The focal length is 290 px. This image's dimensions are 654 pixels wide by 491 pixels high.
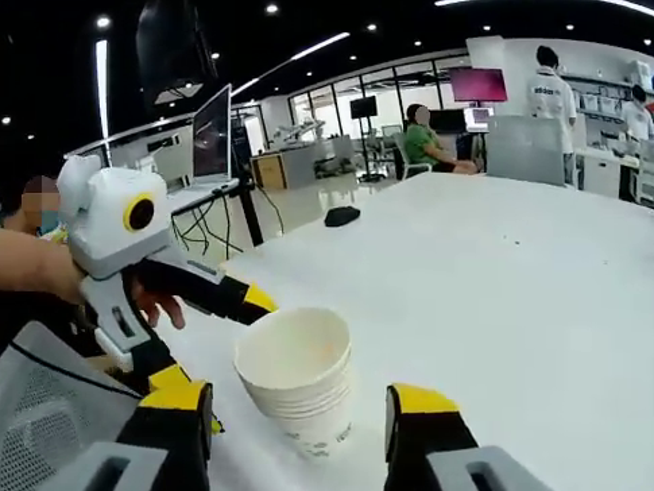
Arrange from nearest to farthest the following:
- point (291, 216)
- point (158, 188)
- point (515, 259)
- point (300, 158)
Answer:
1. point (158, 188)
2. point (515, 259)
3. point (291, 216)
4. point (300, 158)

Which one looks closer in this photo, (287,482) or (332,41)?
(287,482)

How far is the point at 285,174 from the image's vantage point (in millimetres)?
4781

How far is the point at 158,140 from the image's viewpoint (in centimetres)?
457.2

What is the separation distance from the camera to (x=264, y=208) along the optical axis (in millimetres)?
4007

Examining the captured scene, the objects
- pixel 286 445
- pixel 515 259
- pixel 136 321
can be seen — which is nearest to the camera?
pixel 136 321

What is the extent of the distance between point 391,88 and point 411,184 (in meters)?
4.703

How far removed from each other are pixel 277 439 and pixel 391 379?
4.95 inches

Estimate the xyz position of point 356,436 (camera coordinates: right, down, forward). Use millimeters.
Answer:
(30, 164, 204)

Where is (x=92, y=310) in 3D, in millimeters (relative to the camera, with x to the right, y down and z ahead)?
(-155, 44, 138)

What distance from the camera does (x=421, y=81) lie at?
14.794ft

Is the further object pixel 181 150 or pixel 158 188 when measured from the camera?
pixel 181 150

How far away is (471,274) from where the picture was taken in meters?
0.405

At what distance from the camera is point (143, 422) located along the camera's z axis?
63mm

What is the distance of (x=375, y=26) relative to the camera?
3.261 m

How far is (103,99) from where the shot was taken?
2.818 meters

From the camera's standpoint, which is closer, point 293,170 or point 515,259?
point 515,259

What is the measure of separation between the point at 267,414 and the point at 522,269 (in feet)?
1.423

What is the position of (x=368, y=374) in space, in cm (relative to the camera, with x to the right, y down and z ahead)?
(4.6, 13.3, 27.1)

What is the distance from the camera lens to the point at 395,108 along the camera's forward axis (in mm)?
4821

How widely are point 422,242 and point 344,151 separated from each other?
15.485ft

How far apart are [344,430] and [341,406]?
0.041 meters

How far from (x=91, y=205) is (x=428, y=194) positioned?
871 mm
